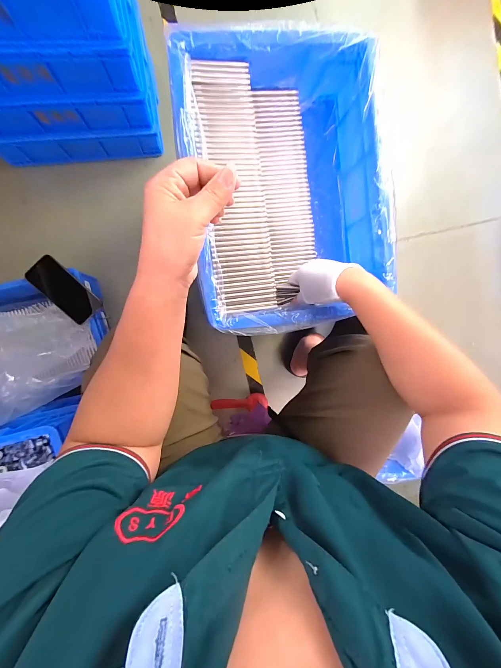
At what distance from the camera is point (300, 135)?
0.46 m

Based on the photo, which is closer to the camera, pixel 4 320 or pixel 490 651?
pixel 490 651

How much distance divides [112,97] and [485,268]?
45.06 inches

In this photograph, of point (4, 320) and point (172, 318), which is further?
point (4, 320)

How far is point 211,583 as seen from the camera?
0.15 metres

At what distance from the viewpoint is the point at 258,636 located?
0.14 m

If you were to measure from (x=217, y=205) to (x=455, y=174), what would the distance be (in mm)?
938

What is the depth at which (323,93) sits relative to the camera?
18.57 inches

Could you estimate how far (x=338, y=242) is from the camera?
0.51 metres

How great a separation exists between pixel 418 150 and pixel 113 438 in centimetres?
100.4

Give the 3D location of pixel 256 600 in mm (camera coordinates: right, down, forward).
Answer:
(3, 162, 163)

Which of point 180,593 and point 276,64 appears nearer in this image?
point 180,593

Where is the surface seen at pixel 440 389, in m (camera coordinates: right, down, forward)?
(0.217, 0.063, 0.305)

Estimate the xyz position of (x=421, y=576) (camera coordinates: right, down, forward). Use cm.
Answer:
(10.7, 15.2, 16.8)

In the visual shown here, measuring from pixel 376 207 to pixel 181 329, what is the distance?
35.9 centimetres

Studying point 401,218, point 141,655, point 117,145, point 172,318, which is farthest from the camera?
point 401,218

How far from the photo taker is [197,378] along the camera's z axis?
1.366 feet

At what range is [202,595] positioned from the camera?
0.14 metres

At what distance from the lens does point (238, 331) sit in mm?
397

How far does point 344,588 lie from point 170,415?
0.23 meters

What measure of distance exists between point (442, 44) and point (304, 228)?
790mm

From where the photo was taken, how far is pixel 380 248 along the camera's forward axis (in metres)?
0.43

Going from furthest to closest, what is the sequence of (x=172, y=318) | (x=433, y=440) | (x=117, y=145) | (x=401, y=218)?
(x=401, y=218), (x=117, y=145), (x=433, y=440), (x=172, y=318)
